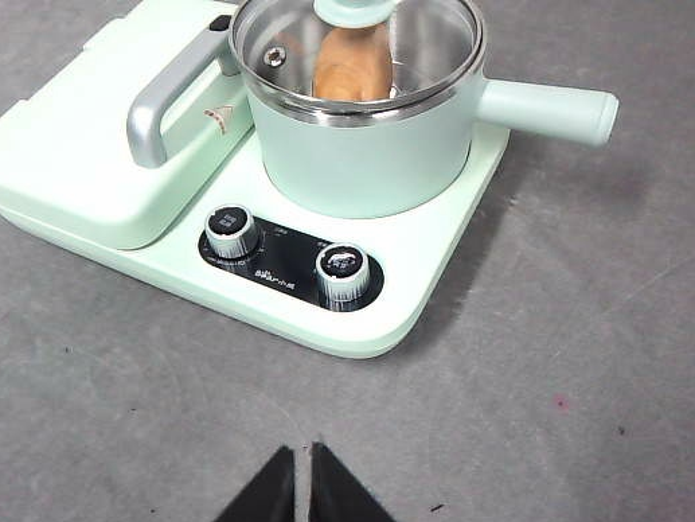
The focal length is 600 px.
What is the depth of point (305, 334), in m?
0.38
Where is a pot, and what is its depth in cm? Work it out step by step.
Location: (344, 158)
Edge pixels: (132, 108), (617, 108)
Size in the image = 617 - 132 = 485 px
True size ~ 30.1 cm
Depth = focal length * true size / size in the image = 600 * 30.1 / 485 = 37.2 cm
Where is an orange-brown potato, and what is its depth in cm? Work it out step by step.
Location: (352, 63)
Edge pixels: (317, 62), (391, 62)
Size in the image = 391 - 317 = 74 px
True size ~ 4.6 cm
Depth = focal length * true size / size in the image = 600 * 4.6 / 74 = 37.3 cm
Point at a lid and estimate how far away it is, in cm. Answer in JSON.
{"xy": [54, 164], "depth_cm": 43.8}
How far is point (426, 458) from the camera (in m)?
0.38
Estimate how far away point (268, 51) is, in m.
0.40
